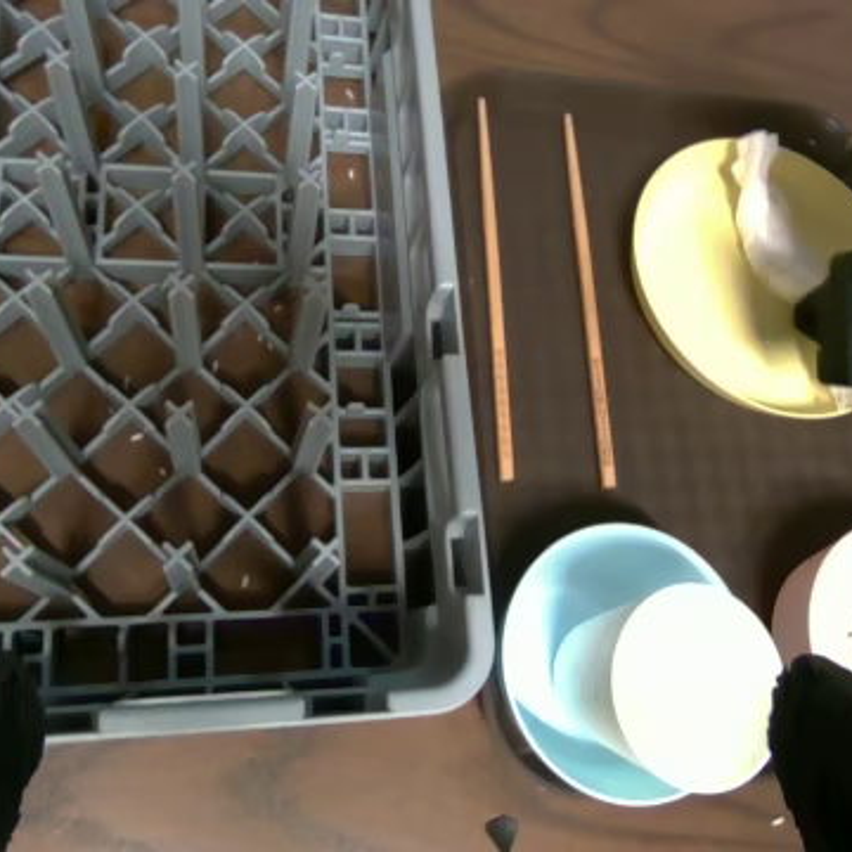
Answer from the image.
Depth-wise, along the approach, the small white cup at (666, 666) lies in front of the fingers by 0.15 m.
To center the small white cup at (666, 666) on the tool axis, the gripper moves 0.10 m to the right and 0.14 m down.
